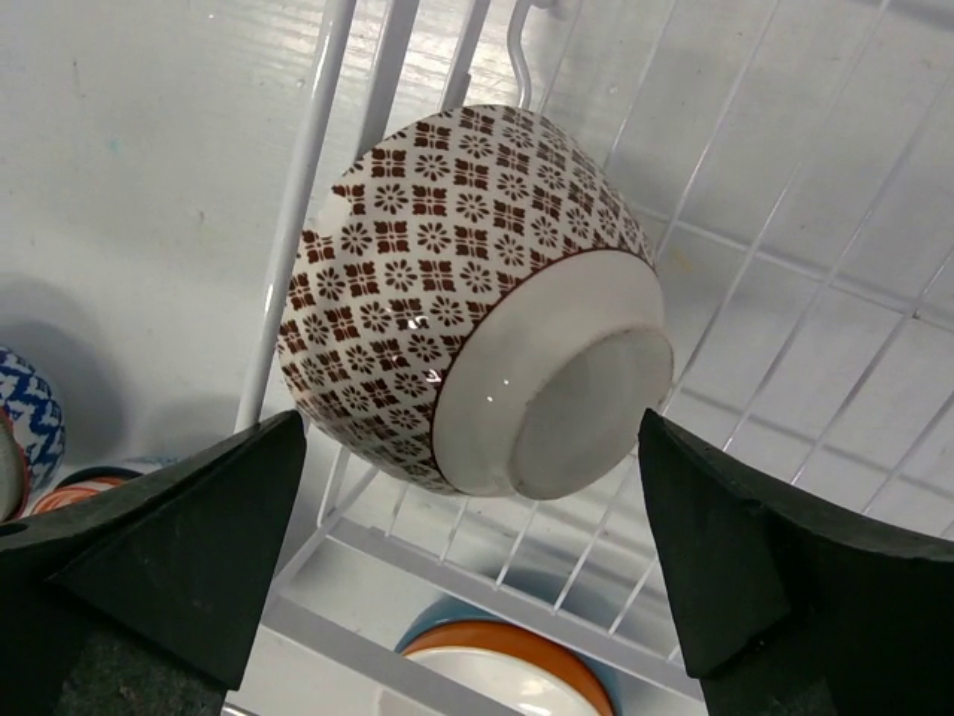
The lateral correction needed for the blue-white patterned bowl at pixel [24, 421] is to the left.
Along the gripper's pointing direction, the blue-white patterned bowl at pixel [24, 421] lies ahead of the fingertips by 0.075 metres.
